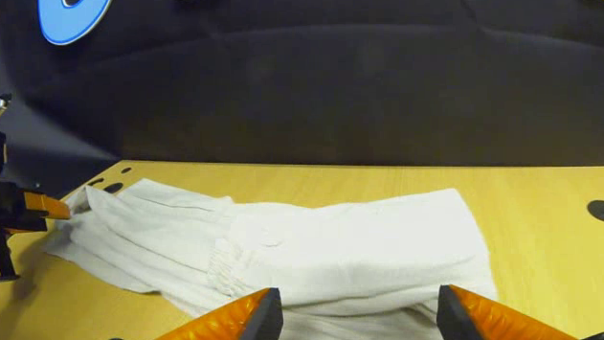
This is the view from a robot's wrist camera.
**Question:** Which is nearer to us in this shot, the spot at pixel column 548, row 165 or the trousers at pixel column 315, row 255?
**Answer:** the trousers at pixel column 315, row 255

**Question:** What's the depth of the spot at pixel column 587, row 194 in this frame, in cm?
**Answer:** 28.7 centimetres

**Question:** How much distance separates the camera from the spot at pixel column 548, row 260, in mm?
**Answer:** 226 millimetres

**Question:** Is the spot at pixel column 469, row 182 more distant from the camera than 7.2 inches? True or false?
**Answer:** true

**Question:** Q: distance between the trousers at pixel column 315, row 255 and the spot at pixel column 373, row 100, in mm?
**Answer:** 242 millimetres

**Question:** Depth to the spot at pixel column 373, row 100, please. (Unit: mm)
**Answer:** 385 millimetres

